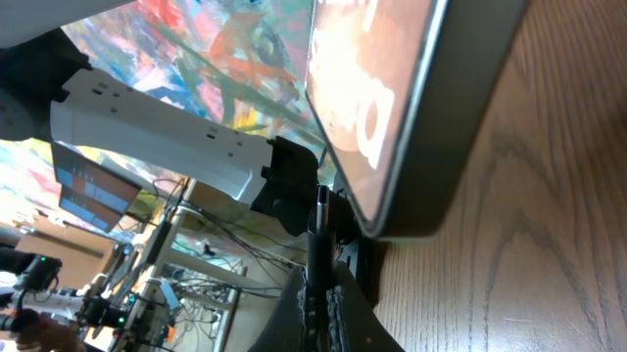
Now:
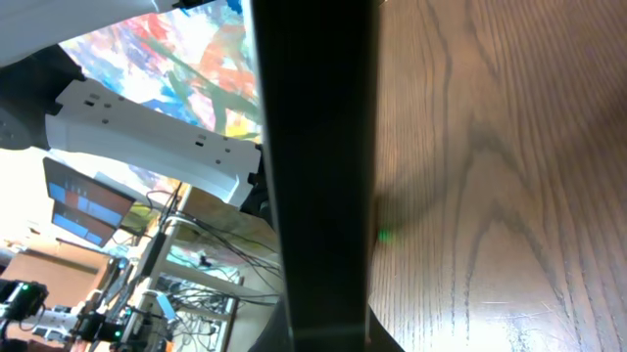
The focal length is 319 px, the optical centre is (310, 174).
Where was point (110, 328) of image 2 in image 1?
[114, 313]
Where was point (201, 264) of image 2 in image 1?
[205, 253]
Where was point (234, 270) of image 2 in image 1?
[237, 260]
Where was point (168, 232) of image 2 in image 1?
[173, 221]
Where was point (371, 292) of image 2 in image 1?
[382, 298]
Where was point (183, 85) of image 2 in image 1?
[193, 74]
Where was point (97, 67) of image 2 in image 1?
[106, 53]
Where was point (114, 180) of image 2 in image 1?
[121, 167]
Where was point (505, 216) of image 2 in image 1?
[530, 228]
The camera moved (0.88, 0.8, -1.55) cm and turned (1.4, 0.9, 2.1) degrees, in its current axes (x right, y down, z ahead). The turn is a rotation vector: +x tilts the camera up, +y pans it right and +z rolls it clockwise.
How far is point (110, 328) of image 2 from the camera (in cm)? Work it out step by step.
Match in image 1: (114, 313)
Lens distortion: small
Corrected for the turn = (114, 313) rotated by (-1.4, -0.9, -2.1) degrees = (110, 331)
Shift in y = 331 - 328 = 3 px, too small to triangulate
Depth: about 116.6 cm
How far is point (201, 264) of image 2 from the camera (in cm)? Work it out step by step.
Match in image 1: (205, 253)
Lens distortion: small
Corrected for the turn = (205, 253) rotated by (-1.4, -0.9, -2.1) degrees = (202, 266)
Shift in y = 266 - 264 = 2 px, too small to triangulate
Depth: about 254.0 cm
